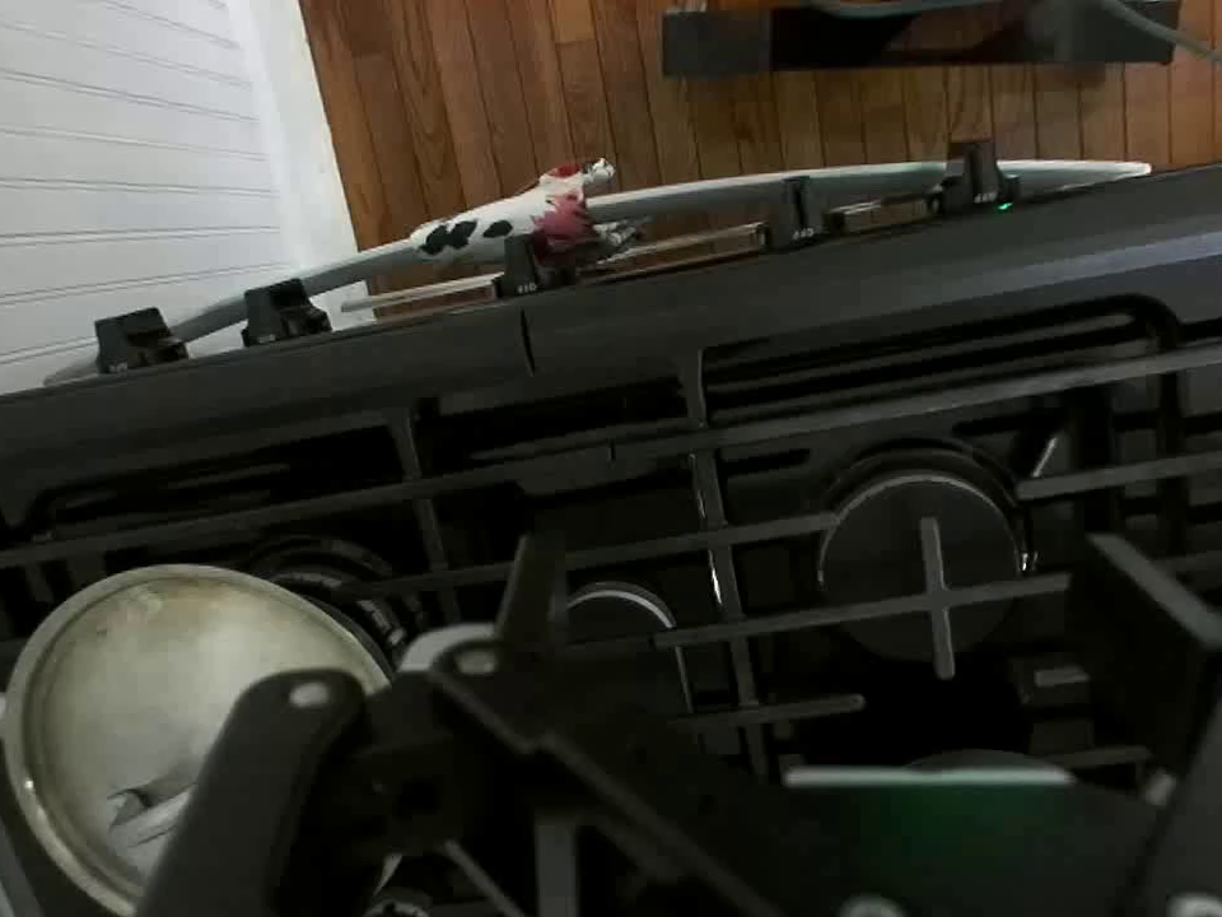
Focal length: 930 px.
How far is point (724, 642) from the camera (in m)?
0.496
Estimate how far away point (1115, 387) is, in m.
0.468
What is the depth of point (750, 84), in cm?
131.4
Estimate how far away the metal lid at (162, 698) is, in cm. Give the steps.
True size ≈ 15.5 cm
Edge pixels: (27, 820), (285, 589)
Apparent size = √((285 - 27)² + (820 - 589)²) = 346 px
Depth = focal length · true size / apparent size = 930 · 15.5 / 346 = 41.7 cm
